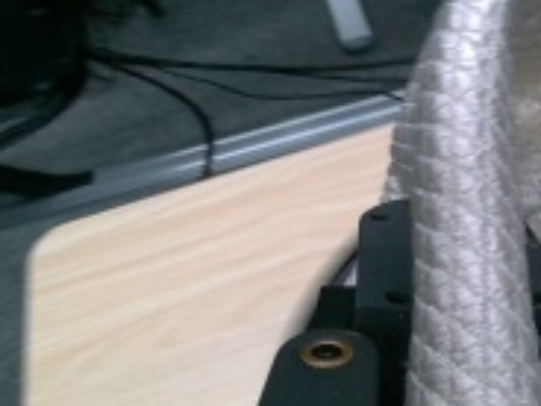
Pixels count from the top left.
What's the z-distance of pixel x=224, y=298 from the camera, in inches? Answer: I'd say 15.5in.
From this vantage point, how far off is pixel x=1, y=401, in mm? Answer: Around 1129mm.
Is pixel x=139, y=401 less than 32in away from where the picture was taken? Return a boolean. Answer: True
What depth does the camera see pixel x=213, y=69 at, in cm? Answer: It's roughly 150.6cm from the lens.
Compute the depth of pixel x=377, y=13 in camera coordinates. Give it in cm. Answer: Looks like 148.6cm.
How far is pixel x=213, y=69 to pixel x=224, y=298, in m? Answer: Just about 1.173m.
